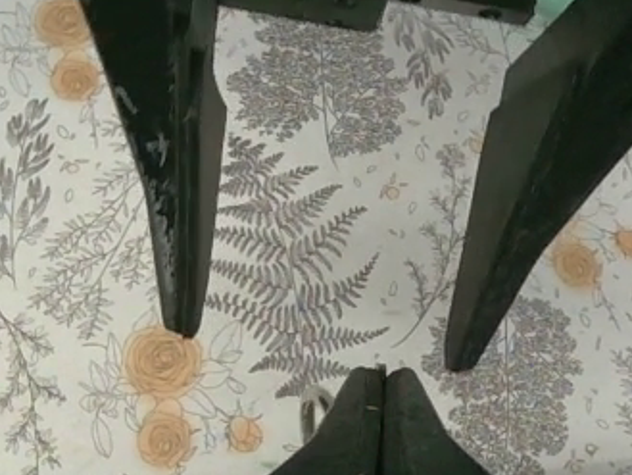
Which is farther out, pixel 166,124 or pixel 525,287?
pixel 525,287
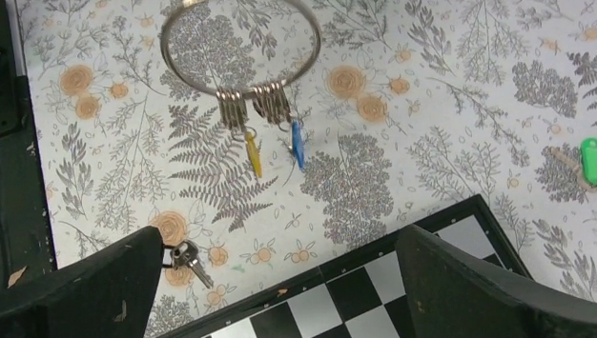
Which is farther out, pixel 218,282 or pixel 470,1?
pixel 470,1
